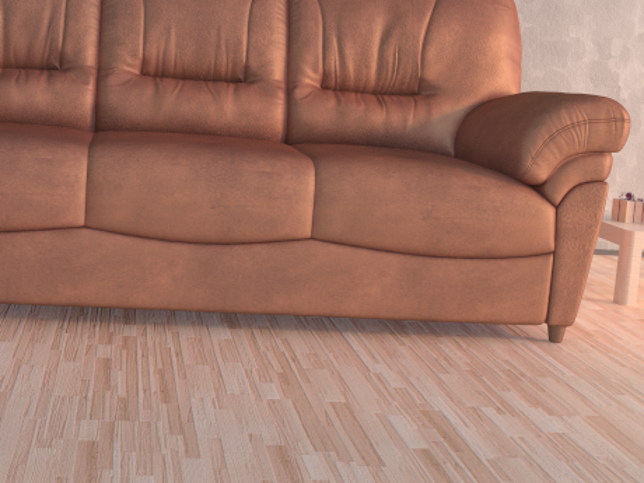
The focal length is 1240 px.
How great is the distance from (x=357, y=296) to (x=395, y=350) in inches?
7.4

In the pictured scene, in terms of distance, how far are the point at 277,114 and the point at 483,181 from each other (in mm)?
758

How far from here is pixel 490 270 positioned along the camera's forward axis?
126 inches

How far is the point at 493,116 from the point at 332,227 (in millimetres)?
706

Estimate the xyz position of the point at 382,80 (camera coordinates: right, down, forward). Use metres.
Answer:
(0.19, -0.49, 3.81)

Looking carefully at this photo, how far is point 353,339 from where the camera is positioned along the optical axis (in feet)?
10.3

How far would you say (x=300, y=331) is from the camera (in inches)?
126

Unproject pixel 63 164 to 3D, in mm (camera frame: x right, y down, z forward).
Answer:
(-622, -185, 2996)

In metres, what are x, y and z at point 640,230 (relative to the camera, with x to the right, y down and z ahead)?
(1.01, -0.03, 3.94)

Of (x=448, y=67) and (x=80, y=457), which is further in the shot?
(x=448, y=67)

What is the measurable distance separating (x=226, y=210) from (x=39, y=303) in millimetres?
510

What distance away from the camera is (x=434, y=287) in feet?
10.5

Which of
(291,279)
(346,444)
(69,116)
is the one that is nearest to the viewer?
(346,444)

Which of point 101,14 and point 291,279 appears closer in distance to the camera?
point 291,279

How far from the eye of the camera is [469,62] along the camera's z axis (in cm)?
383

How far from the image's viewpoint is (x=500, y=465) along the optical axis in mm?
2207

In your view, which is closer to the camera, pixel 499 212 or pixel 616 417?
pixel 616 417

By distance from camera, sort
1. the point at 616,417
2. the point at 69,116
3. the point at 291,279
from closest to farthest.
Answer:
the point at 616,417 < the point at 291,279 < the point at 69,116

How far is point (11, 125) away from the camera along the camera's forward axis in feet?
11.1

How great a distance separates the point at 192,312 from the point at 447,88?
3.60 ft

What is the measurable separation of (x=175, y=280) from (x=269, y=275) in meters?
0.23

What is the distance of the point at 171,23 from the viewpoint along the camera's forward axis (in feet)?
12.1

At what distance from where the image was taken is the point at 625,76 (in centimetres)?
500
